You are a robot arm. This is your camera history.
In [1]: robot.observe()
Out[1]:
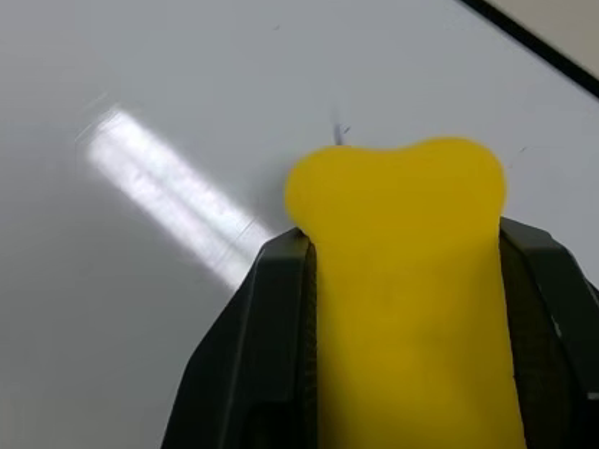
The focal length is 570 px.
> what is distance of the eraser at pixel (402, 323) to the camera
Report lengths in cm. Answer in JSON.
{"estimate_cm": 8.6}
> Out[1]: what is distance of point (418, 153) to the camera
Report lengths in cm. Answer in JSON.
{"estimate_cm": 9.6}
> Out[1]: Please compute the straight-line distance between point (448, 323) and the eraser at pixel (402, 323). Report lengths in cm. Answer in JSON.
{"estimate_cm": 0.7}
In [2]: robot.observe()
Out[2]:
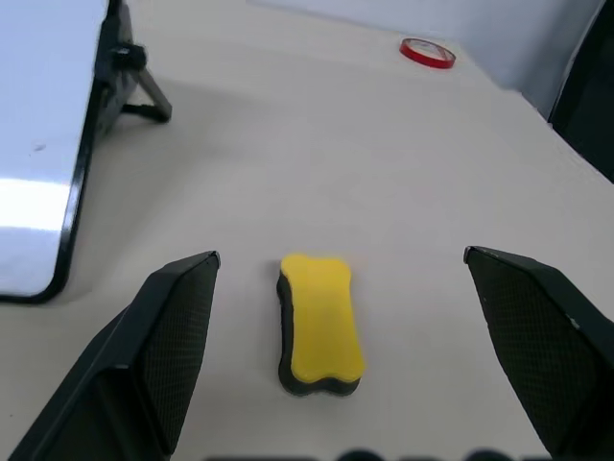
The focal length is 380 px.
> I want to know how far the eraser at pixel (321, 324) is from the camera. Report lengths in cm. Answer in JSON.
{"estimate_cm": 18.2}
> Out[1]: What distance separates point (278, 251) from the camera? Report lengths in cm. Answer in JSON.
{"estimate_cm": 8.8}
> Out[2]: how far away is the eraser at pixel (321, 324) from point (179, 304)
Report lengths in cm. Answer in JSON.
{"estimate_cm": 11.7}
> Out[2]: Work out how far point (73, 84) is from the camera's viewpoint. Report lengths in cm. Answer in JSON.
{"estimate_cm": 19.2}
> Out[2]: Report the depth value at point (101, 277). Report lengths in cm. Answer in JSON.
{"estimate_cm": 19.5}
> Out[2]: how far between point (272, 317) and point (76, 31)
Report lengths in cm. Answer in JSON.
{"estimate_cm": 18.2}
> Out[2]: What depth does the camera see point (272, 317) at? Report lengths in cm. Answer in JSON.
{"estimate_cm": 20.0}
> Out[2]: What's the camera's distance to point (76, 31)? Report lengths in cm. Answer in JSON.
{"estimate_cm": 19.5}
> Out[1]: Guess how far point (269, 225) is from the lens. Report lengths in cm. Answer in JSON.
{"estimate_cm": 11.2}
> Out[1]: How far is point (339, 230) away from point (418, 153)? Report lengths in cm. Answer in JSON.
{"estimate_cm": 1.9}
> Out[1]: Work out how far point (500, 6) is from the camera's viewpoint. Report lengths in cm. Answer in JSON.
{"estimate_cm": 12.1}
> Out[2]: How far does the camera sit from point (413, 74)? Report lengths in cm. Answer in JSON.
{"estimate_cm": 49.5}
